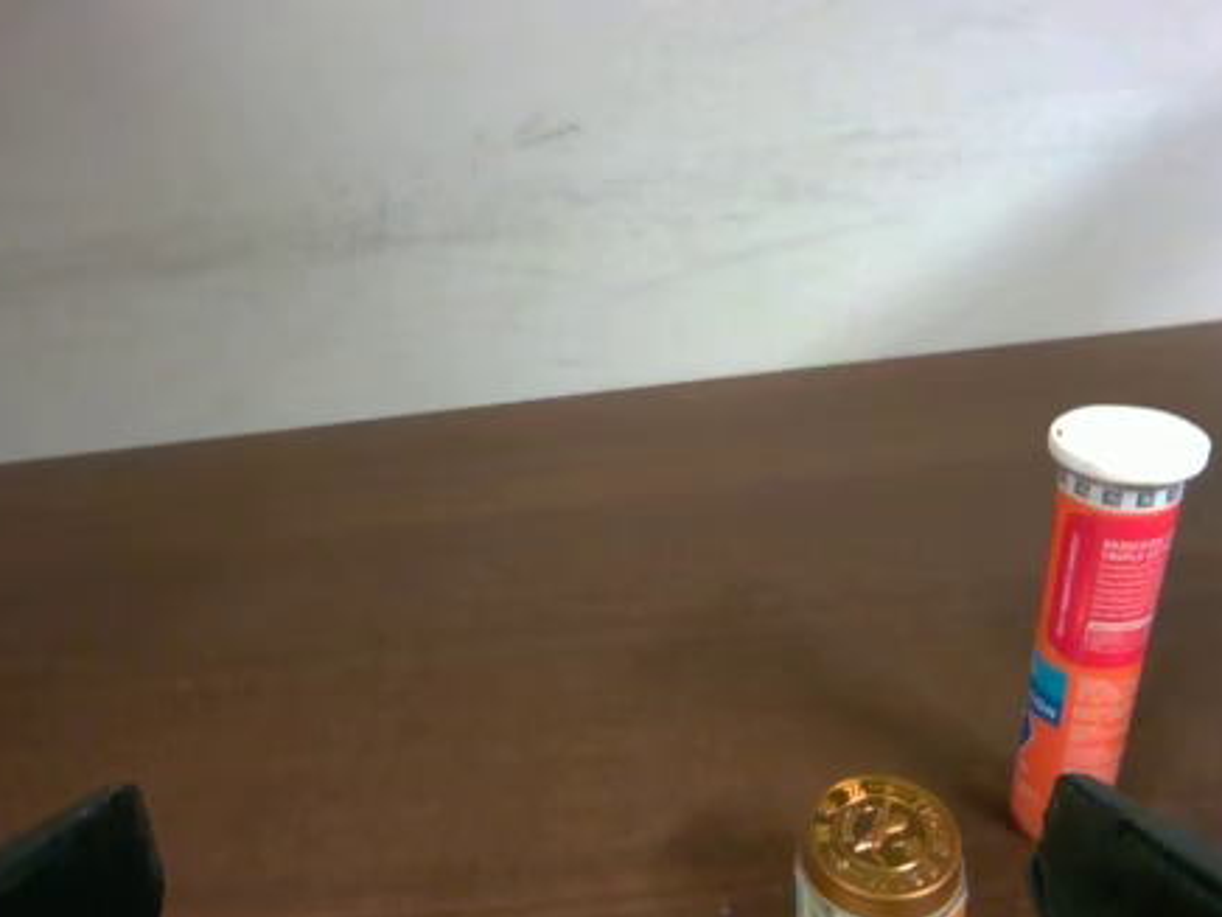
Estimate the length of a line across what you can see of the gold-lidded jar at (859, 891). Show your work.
Physical size: about 4.1 cm
Endpoints: (797, 891), (965, 891)
Apparent size = 965 - 797 = 168 px
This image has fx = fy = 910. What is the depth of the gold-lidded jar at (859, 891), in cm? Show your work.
Distance = focal length * physical size / apparent size = 910 * 4.1 / 168 = 22.2 cm
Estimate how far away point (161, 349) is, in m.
0.63
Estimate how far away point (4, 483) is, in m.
0.64
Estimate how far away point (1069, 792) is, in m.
0.09
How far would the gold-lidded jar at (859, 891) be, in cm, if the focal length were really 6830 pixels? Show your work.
Distance = focal length * physical size / apparent size = 6830 * 4.1 / 168 = 166.7 cm
